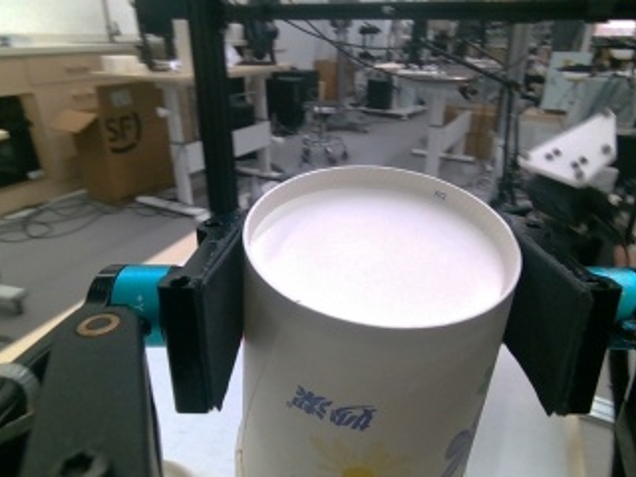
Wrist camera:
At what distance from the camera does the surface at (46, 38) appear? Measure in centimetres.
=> 263.7
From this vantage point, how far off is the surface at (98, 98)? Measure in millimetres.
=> 2230
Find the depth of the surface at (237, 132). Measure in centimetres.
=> 250.3
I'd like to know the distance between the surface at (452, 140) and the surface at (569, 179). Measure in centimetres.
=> 271.9
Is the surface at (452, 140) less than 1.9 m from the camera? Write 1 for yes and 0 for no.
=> 0
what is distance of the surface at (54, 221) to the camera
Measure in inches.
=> 90.9
